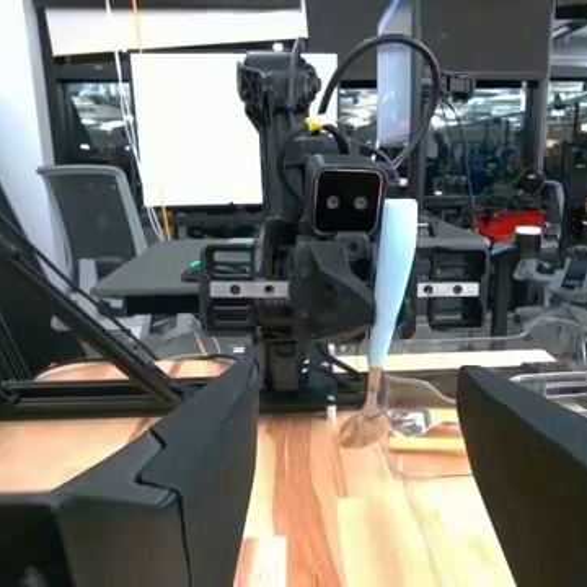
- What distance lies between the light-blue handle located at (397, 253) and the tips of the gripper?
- Around 12.7 cm.
